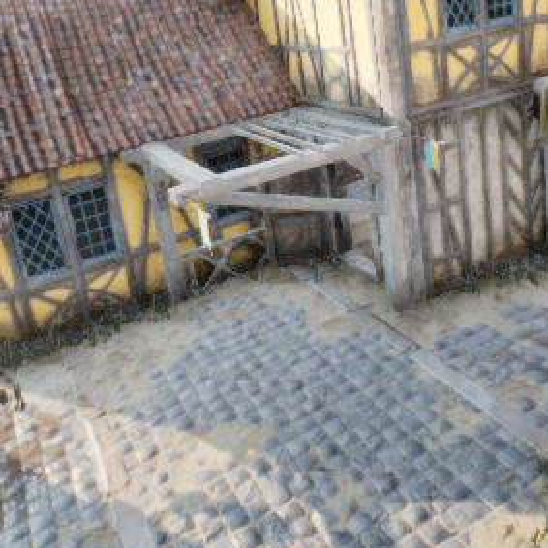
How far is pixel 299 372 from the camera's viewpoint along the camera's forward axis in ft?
29.3

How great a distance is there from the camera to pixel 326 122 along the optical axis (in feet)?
30.8

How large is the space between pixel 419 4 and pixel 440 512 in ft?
20.3

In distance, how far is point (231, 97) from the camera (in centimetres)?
1052

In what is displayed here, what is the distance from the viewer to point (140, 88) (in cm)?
1029

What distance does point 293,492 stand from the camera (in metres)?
7.14

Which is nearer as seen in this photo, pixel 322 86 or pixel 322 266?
pixel 322 86

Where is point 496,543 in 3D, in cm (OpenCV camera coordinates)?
(202, 233, 625)

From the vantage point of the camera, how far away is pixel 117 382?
941 cm

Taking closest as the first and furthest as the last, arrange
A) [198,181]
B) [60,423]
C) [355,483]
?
[355,483] < [198,181] < [60,423]

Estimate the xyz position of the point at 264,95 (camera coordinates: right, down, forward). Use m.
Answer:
(-0.18, -3.20, 10.65)

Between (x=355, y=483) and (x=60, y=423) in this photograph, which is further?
(x=60, y=423)

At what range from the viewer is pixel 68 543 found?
7043 millimetres

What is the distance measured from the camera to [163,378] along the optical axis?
30.6ft

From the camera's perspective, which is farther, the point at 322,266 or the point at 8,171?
the point at 322,266

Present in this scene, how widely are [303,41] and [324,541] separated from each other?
738 cm

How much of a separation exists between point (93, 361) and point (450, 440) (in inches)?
212

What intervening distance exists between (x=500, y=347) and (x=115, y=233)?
625cm

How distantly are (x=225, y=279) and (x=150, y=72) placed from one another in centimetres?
403

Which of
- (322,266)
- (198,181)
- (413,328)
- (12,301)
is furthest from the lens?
(322,266)

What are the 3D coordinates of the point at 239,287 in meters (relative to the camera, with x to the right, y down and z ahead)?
(-0.62, 0.15, 11.43)

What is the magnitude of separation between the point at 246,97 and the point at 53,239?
13.1 ft

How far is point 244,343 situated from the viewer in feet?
32.1
